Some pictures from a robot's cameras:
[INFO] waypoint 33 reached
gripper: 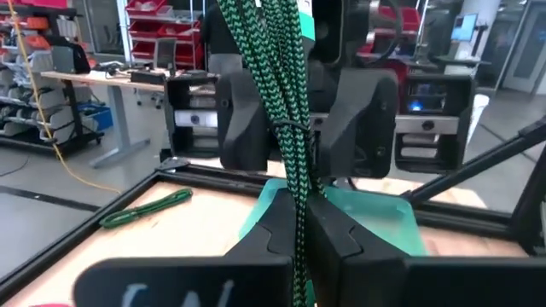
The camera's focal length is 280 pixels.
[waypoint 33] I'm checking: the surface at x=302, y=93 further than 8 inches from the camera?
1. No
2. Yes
1.
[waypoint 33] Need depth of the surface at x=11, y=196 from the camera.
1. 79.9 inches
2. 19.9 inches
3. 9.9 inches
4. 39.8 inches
1.
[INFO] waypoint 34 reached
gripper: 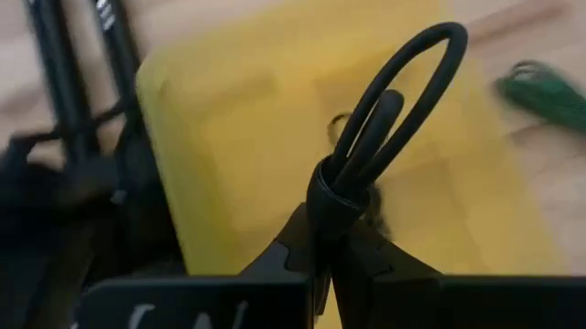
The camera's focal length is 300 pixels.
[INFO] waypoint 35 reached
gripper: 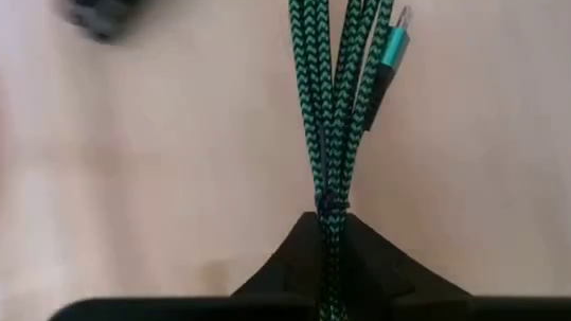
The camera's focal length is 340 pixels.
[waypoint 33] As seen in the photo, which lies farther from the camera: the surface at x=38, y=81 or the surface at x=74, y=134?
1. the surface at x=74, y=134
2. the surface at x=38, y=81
1.
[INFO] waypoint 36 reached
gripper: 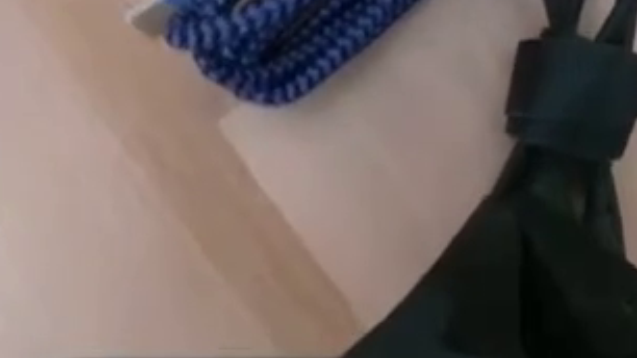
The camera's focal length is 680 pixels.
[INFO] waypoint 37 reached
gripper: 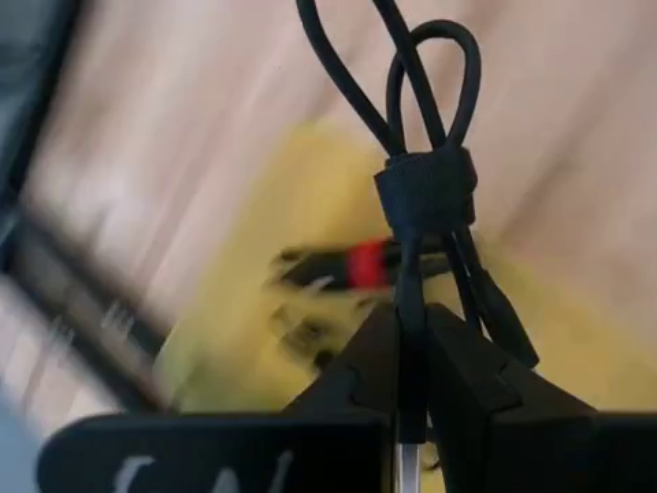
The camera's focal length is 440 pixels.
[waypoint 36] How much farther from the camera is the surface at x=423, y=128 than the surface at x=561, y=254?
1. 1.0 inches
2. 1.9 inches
1.
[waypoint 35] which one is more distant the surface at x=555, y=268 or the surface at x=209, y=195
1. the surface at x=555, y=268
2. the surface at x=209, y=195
2.
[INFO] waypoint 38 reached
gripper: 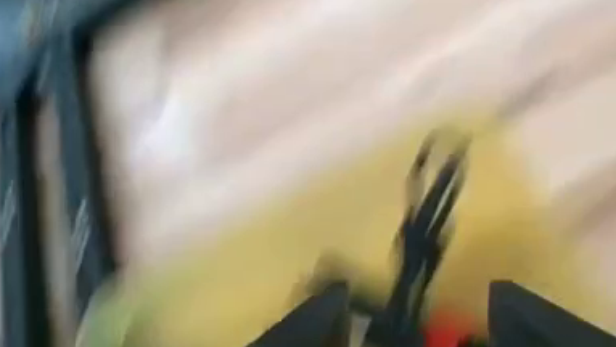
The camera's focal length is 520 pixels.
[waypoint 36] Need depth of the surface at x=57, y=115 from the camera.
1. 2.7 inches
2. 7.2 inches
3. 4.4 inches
3.
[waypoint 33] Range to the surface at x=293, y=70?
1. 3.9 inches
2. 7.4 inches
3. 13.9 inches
1.
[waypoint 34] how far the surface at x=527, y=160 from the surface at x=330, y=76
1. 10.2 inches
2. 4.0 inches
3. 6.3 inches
3.
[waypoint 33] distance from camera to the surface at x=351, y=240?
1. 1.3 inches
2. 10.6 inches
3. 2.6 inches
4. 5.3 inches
3.
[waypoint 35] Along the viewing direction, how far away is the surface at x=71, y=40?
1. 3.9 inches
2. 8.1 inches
2.
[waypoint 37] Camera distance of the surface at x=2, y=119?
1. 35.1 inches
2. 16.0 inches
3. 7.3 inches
2.
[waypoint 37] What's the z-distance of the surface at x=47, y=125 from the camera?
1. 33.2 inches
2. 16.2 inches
2.
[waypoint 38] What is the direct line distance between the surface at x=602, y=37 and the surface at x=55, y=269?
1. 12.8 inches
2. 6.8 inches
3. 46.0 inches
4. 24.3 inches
1.
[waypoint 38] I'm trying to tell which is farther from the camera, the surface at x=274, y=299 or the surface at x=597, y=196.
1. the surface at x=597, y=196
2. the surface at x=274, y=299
2.
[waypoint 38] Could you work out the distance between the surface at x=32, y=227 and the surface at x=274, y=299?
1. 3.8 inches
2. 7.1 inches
2.
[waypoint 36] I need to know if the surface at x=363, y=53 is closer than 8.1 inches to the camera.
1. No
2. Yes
2.
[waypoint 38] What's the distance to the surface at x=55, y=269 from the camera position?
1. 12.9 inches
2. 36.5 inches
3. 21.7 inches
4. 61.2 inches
1.
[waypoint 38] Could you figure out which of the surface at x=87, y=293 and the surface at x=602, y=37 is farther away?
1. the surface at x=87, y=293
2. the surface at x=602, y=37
1.
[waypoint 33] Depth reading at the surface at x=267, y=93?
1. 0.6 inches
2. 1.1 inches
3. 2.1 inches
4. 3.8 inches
4.
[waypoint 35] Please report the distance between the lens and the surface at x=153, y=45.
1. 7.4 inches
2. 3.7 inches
1.
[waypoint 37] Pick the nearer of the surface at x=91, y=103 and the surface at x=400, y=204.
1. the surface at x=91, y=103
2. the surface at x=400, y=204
2.
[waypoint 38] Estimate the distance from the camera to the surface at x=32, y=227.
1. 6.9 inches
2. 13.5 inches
2.
